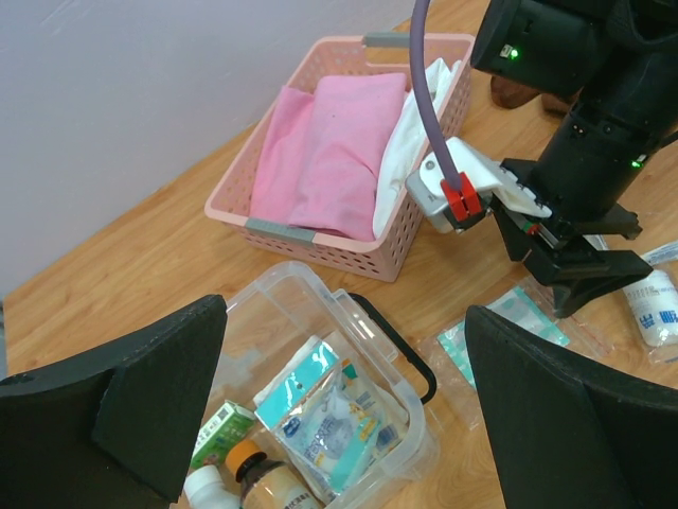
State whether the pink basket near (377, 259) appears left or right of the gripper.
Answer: right
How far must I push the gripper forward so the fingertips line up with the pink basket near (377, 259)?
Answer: about 15.5 centimetres
